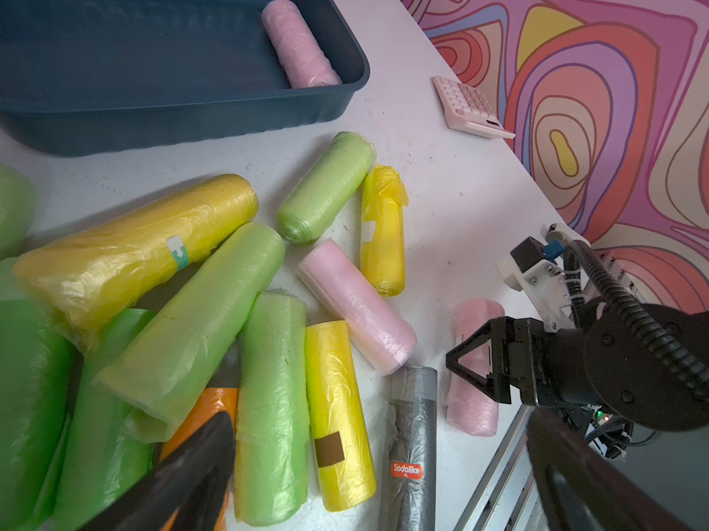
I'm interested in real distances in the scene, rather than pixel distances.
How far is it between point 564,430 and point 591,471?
0.014 m

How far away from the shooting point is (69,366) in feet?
0.688

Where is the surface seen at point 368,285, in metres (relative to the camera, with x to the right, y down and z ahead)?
(0.015, 0.018, 0.291)

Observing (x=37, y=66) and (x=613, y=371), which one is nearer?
(x=613, y=371)

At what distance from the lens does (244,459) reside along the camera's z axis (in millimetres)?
209

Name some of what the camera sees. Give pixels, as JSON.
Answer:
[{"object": "dark teal storage box", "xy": [171, 98]}]

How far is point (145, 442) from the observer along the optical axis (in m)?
0.199

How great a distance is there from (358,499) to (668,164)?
0.639 metres

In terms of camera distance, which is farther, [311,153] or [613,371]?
[311,153]

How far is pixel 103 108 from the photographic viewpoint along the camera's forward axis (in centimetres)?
22.7

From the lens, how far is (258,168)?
0.340 meters

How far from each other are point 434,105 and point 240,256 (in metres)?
0.437

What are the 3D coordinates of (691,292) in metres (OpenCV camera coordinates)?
(0.613, 0.046, 0.494)

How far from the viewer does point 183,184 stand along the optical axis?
303mm

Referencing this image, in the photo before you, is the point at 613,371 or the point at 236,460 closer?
the point at 613,371

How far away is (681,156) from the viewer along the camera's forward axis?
42.8 cm

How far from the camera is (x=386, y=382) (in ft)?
1.003

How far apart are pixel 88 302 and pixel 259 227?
122mm
